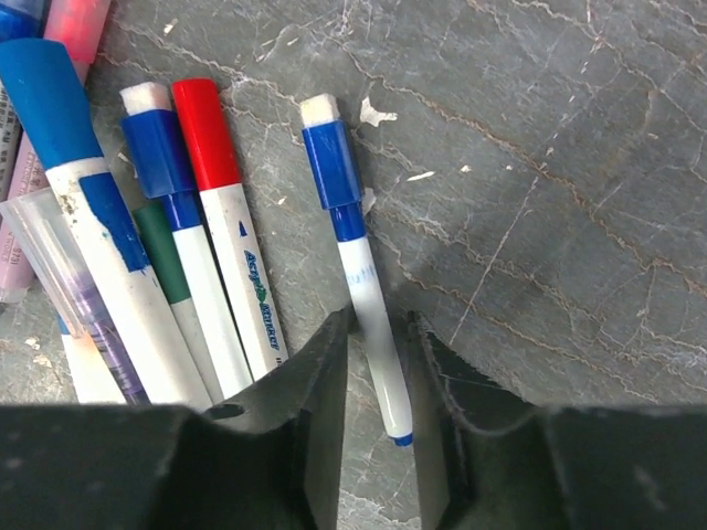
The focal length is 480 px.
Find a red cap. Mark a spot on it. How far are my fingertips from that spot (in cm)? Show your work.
Where the fingertips would meet: at (378, 320), depth ≈ 15.0 cm
Red cap: at (194, 93), depth ≈ 13.1 cm
Forward = object depth - fingertip depth = 13.1 - 15.0 = -1.9 cm
Right of the fingertips ≈ -5.0 cm
Down from the fingertips ≈ -6.5 cm
Total distance = sqrt(forward^2 + right^2 + down^2) = sqrt((-1.9)^2 + (-5.0)^2 + (-6.5)^2) = 8.4 cm
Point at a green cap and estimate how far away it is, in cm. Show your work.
Position in the image: (156, 236)
Edge pixels: (145, 206), (179, 301)
Span in pixels = sqrt((179 - 145)^2 + (301 - 206)^2) = 101 px
Actual span ≈ 3.0 cm
Distance from the camera = focal length * actual span / span in pixels = 480 * 3.0 / 101 = 14.3 cm
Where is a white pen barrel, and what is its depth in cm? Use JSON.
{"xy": [387, 374], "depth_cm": 15.0}
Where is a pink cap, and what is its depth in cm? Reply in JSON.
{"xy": [87, 22], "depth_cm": 13.1}
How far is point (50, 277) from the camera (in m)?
0.134
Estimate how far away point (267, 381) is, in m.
0.089
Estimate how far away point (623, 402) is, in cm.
15.6
